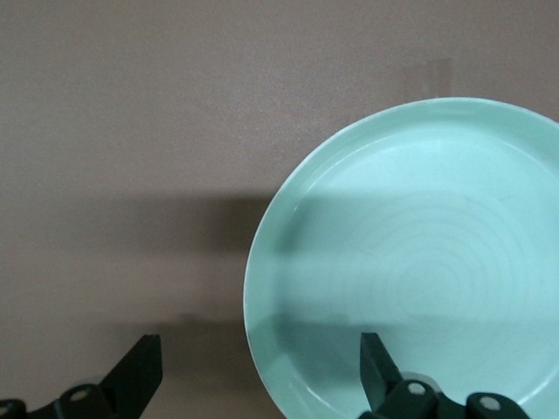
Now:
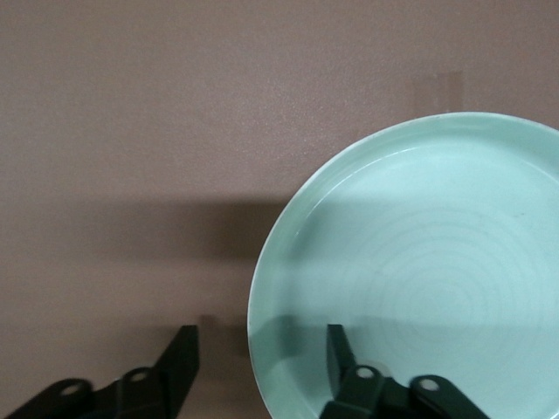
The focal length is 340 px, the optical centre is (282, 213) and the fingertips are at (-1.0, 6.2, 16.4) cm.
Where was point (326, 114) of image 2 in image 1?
[318, 101]
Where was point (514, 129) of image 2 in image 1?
[499, 114]
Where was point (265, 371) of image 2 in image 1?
[267, 365]
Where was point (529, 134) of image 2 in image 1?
[514, 119]
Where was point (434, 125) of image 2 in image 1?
[422, 110]
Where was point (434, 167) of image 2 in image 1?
[422, 151]
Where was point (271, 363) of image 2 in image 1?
[272, 357]
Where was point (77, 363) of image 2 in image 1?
[76, 354]
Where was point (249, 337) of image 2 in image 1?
[247, 331]
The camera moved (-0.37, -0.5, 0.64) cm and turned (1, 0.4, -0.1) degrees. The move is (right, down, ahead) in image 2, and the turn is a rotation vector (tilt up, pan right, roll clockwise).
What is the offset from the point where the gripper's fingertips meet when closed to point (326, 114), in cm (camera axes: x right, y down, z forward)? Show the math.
In image 1: (318, 101)
Lens distortion: small
Without the rotation = (318, 101) rotated by (-1, -0.4, 0.1) degrees = (316, 108)
Disparity in x = 316 − 326 = -10 px
Pixels from centre = 316 − 282 = 34 px
Depth = (focal length × move right − pixels from centre × move ahead) ÷ disparity = (340 × (-0.37) − 34 × 0.64) ÷ (-10) = (-125.8 − 21.76) ÷ (-10) = -147.56 ÷ (-10) = 14.8 cm
Right of the camera = (x − centre x) × depth ÷ focal length = (326 − 282) × 14.8 ÷ 340 = 1.9 cm
Down from the camera = (y − centre y) × depth ÷ focal length = (114 − 213) × 14.8 ÷ 340 = -4.3 cm
From the fingertips = (right, down, depth) − fingertips = (1.9, -4.3, 14.8) − (-1.0, 6.2, 16.4) = (2.9, -10.5, -1.6) cm
If I closed now, would that point be between the fingertips? no
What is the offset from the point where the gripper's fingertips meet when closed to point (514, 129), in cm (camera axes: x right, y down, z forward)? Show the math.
In image 1: (499, 114)
Lens distortion: small
Without the rotation = (499, 114) rotated by (-1, -0.4, 0.1) degrees = (495, 121)
Disparity in x = 495 − 514 = -19 px
Pixels from centre = 495 − 282 = 213 px
Depth = (focal length × move right − pixels from centre × move ahead) ÷ disparity = (340 × (-0.37) − 213 × 0.64) ÷ (-19) = (-125.8 − 136.32) ÷ (-19) = -262.12 ÷ (-19) = 13.8 cm
Right of the camera = (x − centre x) × depth ÷ focal length = (514 − 282) × 13.8 ÷ 340 = 9.4 cm
Down from the camera = (y − centre y) × depth ÷ focal length = (129 − 213) × 13.8 ÷ 340 = -3.4 cm
From the fingertips = (right, down, depth) − fingertips = (9.4, -3.4, 13.8) − (-1.0, 6.2, 16.4) = (10.4, -9.6, -2.6) cm
If I closed now, would that point be between the fingertips? no
